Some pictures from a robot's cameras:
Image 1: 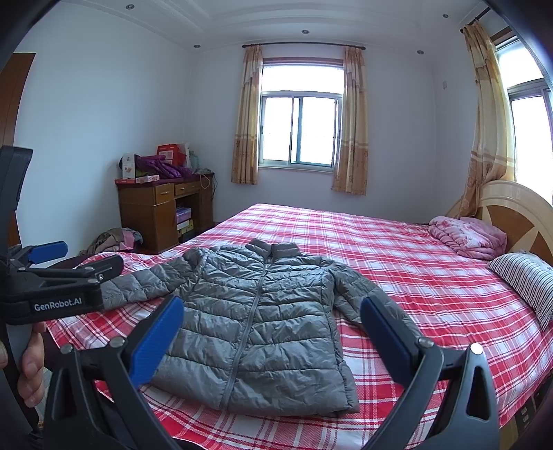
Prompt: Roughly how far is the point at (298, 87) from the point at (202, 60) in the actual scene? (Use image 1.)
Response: Roughly 157 centimeters.

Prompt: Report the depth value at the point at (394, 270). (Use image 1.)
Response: Roughly 73 centimeters.

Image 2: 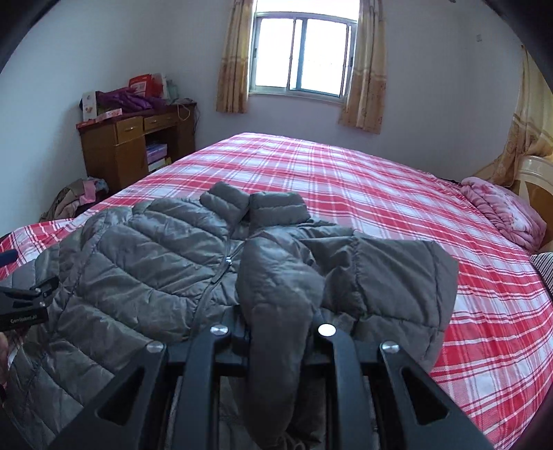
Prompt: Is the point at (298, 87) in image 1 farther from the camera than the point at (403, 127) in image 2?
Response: Yes.

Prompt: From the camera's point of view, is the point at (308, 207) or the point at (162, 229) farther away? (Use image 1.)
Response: The point at (308, 207).

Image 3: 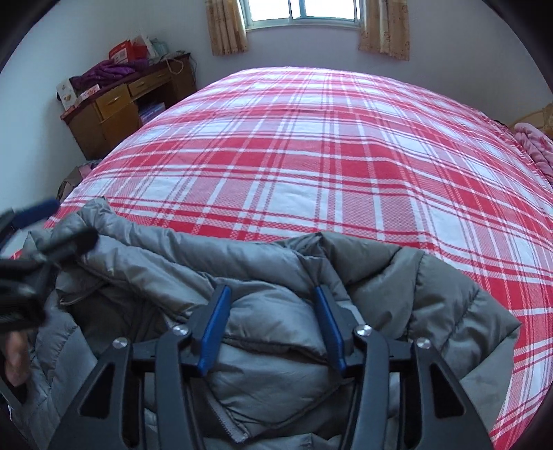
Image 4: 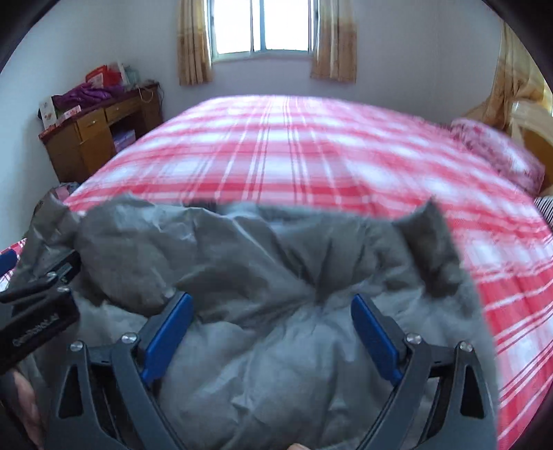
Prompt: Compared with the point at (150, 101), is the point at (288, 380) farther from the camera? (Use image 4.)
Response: No.

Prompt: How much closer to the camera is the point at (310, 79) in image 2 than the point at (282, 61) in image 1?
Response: 38 centimeters.

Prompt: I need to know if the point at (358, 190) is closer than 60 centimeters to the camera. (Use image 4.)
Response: Yes.

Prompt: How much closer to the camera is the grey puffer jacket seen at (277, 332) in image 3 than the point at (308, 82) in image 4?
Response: 145 centimeters.

